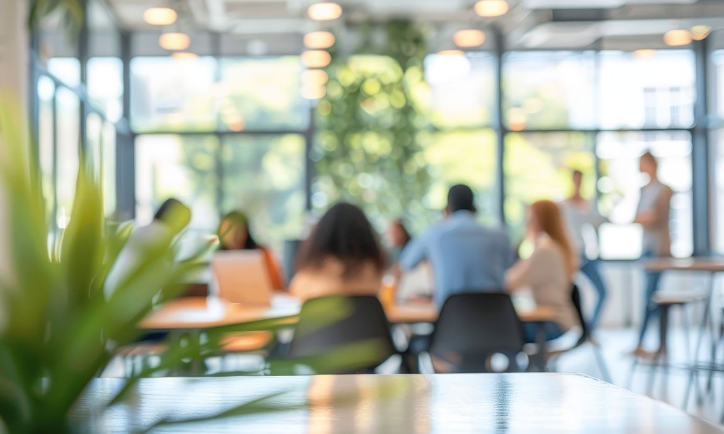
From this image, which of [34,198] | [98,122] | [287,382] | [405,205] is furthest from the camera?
[405,205]

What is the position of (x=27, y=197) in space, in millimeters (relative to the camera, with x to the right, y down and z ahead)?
(-209, -12, 554)

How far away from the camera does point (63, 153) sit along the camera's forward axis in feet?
21.6

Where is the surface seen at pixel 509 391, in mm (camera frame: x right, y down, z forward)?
(191, 227, 1152)

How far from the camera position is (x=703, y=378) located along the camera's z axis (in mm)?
6336

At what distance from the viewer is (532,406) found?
1032mm

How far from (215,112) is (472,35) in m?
3.11

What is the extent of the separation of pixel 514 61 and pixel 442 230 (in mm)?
6417

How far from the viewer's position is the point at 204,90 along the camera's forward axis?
32.4ft

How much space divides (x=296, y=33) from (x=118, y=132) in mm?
2260

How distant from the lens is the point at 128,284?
1.90 feet

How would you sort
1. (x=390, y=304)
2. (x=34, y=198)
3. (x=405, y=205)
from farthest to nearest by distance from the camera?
1. (x=405, y=205)
2. (x=390, y=304)
3. (x=34, y=198)

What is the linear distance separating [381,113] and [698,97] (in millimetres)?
3727

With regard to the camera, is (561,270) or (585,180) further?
(585,180)

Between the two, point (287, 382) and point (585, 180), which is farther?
point (585, 180)

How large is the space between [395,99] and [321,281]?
610 cm

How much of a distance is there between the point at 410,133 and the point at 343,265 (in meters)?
6.01

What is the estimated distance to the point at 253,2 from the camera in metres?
8.59

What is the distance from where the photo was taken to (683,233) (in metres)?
10.3

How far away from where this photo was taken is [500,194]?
10.0 metres

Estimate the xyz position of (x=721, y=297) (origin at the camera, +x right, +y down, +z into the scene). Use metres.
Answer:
(3.31, 0.75, 8.16)

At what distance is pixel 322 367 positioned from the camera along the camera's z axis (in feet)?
2.10

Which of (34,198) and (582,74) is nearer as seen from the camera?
(34,198)
